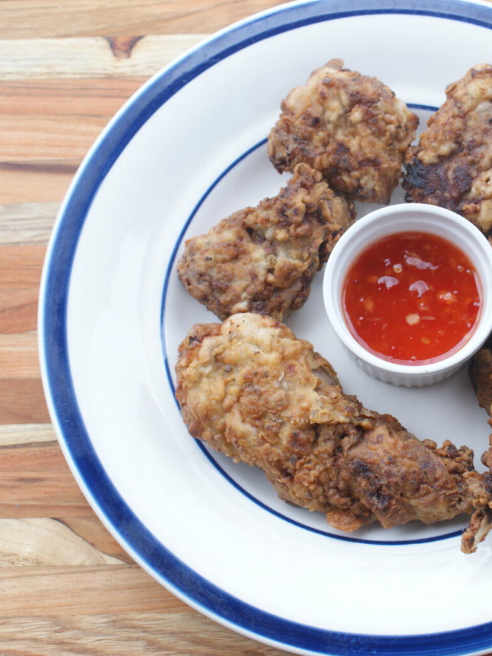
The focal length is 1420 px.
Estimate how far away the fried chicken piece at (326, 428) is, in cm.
54.6
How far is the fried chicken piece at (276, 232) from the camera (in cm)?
57.0
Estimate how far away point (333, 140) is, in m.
0.566
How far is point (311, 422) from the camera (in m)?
0.524
